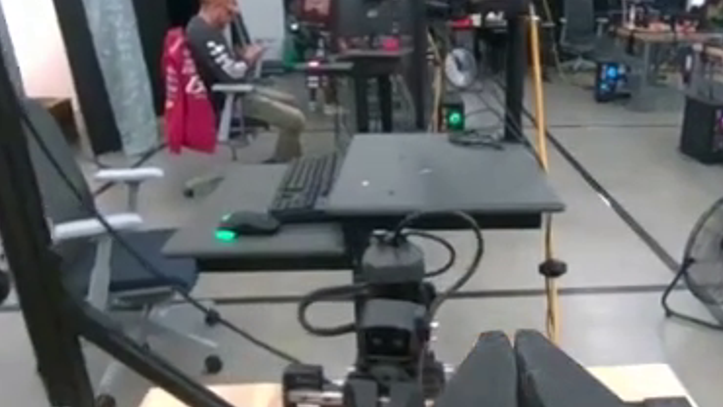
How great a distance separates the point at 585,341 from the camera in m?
2.484

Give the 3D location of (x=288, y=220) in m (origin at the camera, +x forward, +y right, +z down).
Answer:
(1.339, -0.144, 0.037)

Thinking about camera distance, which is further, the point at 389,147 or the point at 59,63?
the point at 59,63

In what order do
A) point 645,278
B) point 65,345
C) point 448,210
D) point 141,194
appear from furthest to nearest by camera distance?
point 141,194, point 645,278, point 448,210, point 65,345

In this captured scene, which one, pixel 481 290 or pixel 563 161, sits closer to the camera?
pixel 481 290

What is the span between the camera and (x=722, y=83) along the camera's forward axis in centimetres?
488.9

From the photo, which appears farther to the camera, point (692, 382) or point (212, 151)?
point (212, 151)

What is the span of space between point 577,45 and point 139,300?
212.17 inches

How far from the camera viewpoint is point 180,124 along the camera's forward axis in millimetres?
4224

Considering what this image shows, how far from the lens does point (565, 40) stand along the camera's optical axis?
20.978ft

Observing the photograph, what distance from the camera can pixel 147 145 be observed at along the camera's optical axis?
5.538 meters

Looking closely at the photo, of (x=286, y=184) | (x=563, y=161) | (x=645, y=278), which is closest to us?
(x=286, y=184)

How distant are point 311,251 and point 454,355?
1404mm

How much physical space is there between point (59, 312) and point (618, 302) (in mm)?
2562

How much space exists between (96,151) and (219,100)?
174.8 centimetres

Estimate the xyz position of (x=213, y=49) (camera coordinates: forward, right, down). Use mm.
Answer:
(4180, -889, -940)

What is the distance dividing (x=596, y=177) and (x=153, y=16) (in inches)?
159.15

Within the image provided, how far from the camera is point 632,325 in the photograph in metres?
2.561

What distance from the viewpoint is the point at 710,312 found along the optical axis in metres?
2.596

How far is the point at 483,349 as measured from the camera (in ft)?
0.299

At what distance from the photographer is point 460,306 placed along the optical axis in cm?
283.6

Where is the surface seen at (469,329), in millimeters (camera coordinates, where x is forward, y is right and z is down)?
(2628, 463, 536)

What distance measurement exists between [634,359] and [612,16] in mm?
4838
